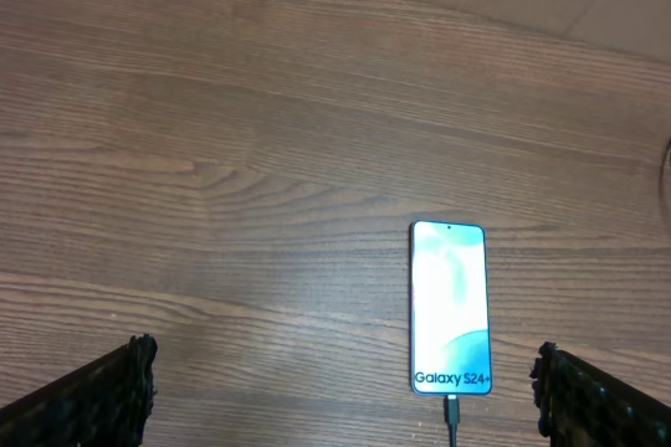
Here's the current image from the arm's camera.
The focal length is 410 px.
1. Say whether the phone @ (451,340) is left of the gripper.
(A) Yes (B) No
(B)
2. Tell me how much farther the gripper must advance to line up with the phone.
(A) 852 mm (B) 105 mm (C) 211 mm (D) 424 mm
(C)
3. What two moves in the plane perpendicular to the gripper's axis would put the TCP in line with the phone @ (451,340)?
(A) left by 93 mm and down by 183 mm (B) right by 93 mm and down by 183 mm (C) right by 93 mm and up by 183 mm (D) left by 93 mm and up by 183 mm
(B)
